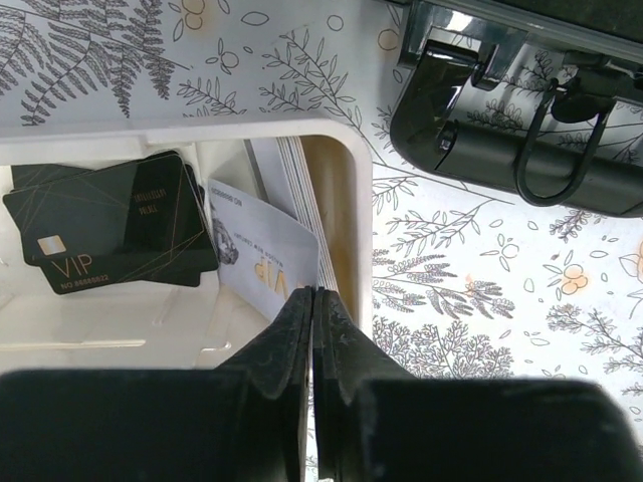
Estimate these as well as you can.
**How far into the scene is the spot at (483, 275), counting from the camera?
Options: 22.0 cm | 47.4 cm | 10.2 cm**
22.0 cm

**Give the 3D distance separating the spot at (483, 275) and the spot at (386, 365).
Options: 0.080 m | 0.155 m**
0.155 m

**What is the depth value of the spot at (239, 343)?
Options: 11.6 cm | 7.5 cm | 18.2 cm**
18.2 cm

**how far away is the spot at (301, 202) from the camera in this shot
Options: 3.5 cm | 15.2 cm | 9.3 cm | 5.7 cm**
15.2 cm

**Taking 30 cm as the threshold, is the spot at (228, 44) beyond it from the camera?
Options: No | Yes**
No

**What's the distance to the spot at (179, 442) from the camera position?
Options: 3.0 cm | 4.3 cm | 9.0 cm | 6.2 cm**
3.0 cm

